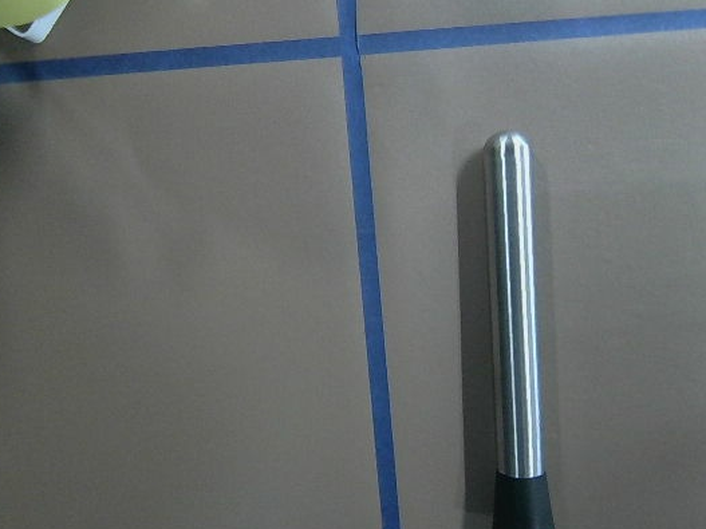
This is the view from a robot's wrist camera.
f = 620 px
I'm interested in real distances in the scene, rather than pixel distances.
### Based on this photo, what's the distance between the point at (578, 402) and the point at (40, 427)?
28.7 centimetres.

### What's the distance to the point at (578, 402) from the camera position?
33.5 centimetres.

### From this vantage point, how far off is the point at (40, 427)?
33.0 centimetres.

